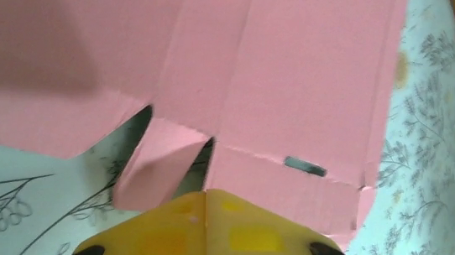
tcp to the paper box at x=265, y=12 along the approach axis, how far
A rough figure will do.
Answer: 6 cm
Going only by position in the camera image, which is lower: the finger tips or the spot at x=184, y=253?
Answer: the spot at x=184, y=253
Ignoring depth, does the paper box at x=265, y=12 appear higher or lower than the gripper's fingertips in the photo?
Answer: higher
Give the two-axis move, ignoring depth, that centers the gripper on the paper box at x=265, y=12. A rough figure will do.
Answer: 2 cm to the right, 4 cm up
